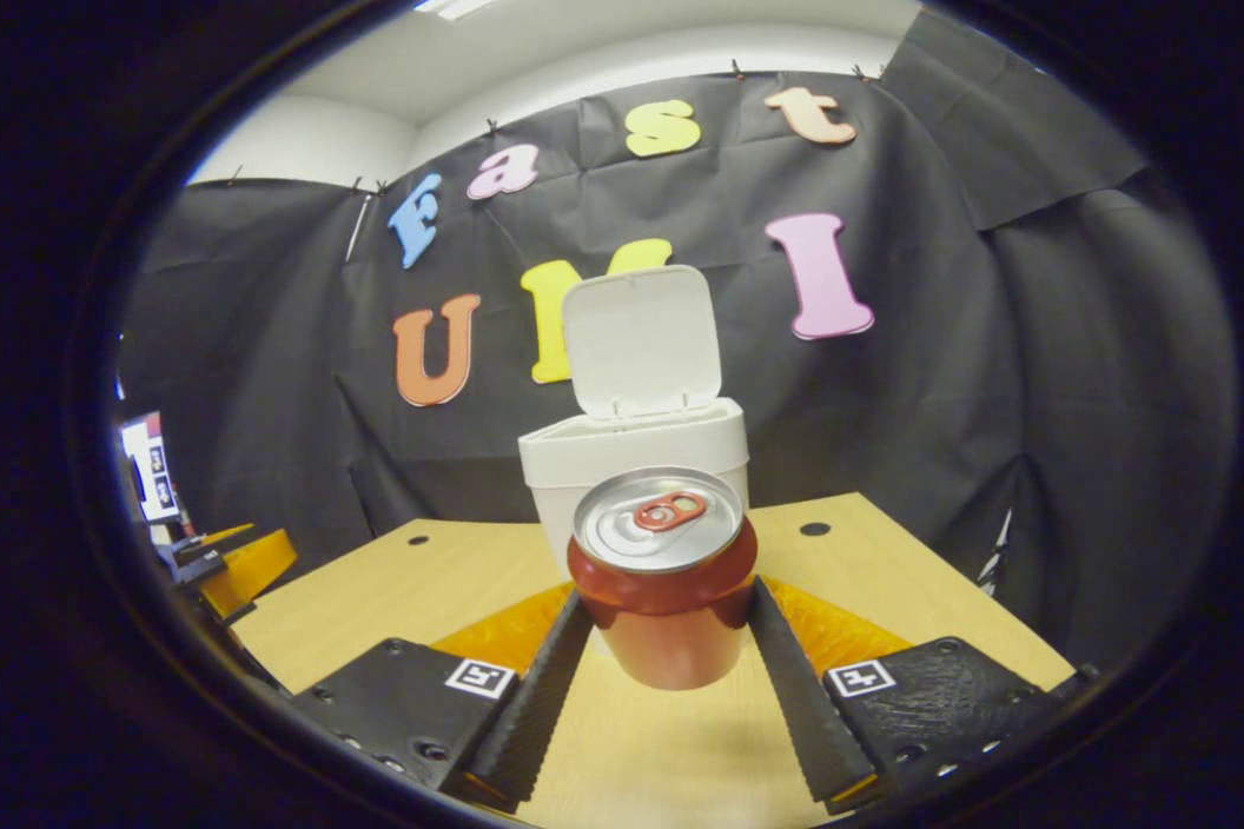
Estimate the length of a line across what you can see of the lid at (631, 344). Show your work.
True span ≈ 18.3 cm
Edge pixels: (568, 354), (715, 331)
Span in pixels = √((715 − 568)² + (354 − 331)²) = 149 px
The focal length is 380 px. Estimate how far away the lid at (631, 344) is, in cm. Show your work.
Distance from the camera = focal length × true span / span in pixels = 380 × 18.3 / 149 = 46.7 cm
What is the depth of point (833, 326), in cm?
62.2
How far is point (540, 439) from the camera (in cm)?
29.6
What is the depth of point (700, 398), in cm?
45.0
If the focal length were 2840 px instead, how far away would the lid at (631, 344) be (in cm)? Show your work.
Distance from the camera = focal length × true span / span in pixels = 2840 × 18.3 / 149 = 348.8 cm
